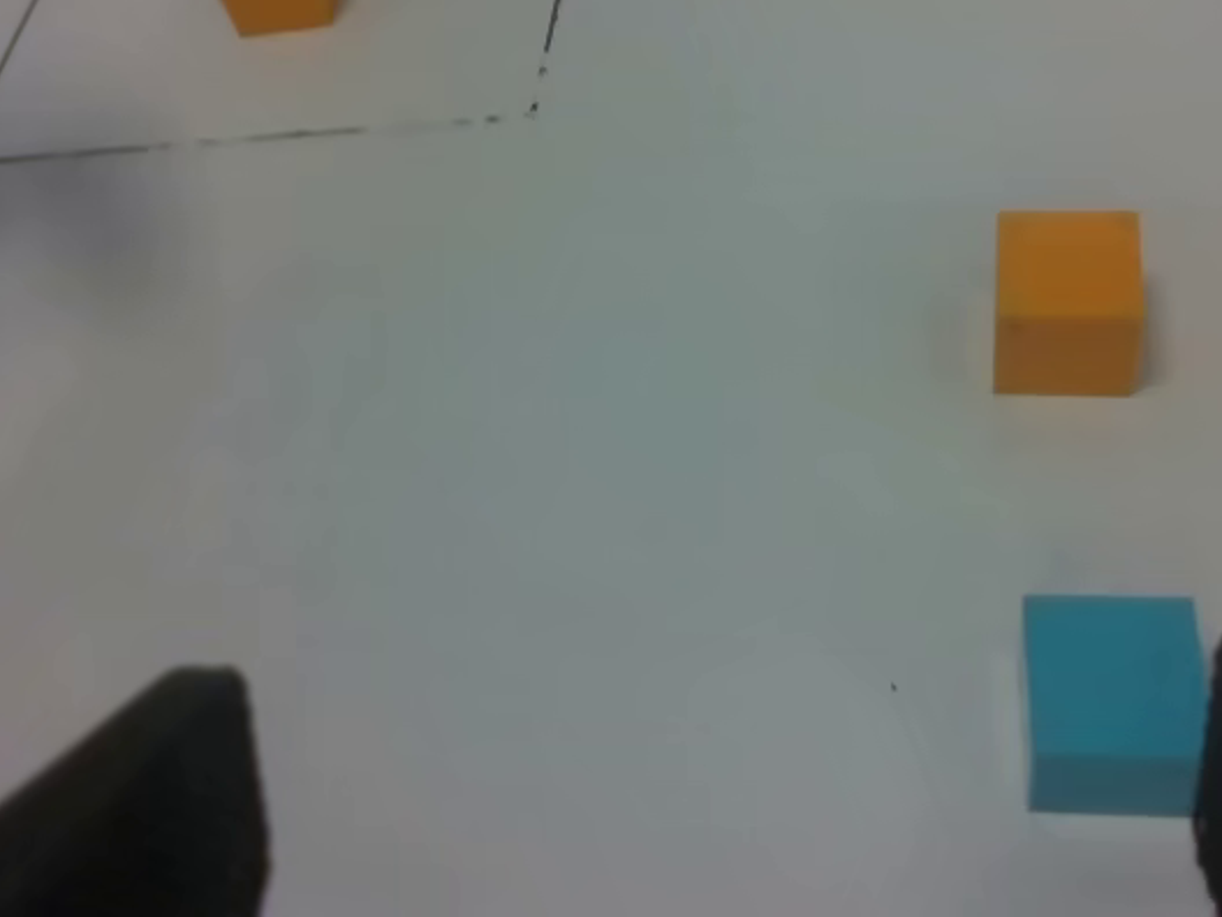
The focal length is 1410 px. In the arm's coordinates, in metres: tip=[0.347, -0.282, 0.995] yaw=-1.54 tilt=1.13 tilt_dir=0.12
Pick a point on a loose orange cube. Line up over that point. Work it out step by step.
Loose orange cube: pixel (1070, 302)
Going straight down, the gripper lands: below the picture
Gap right in the picture ~ 0.079 m
Gap up in the picture ~ 0.203 m
Picture right, in the arm's axes = (cos(yaw), sin(yaw)) = (cos(-1.54), sin(-1.54)) = (0.031, -1.000)
Picture up, in the arm's axes = (-sin(yaw), cos(yaw)) = (1.000, 0.031)
Move = gap right * picture right + gap up * picture up = 0.079 * (0.031, -1.000) + 0.203 * (1.000, 0.031) = (0.205, -0.073) m
Goal = tip + move = (0.347, -0.282) + (0.205, -0.073) = (0.552, -0.355) m
Length of the move = sqrt(0.205**2 + (-0.073)**2) = 0.218 m
Lined up before the move (within 0.02 m)? 0.218 >= 0.02, so no
